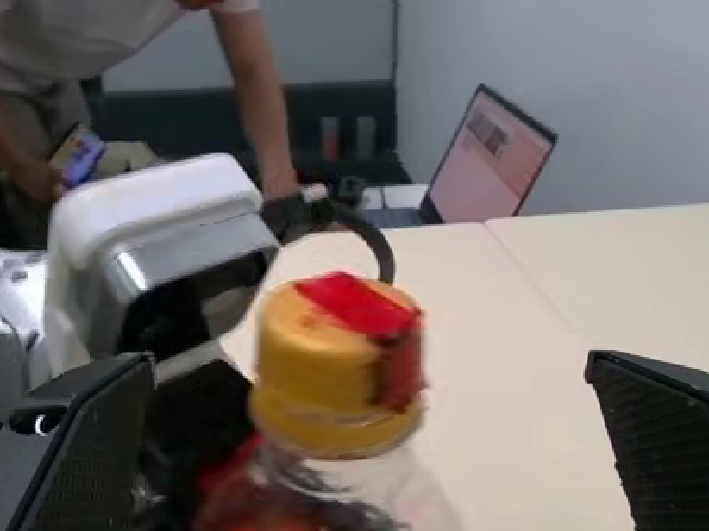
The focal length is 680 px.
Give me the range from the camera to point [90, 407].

It's about 0.077 m away.

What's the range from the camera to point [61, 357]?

Roughly 0.169 m from the viewpoint.

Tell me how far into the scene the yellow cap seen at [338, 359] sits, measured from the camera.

Depth: 0.110 m.

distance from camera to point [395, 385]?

Point [395, 385] sits about 0.115 m away.

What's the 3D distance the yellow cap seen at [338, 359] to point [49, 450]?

It's about 0.052 m.

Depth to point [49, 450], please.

Approximately 0.068 m.

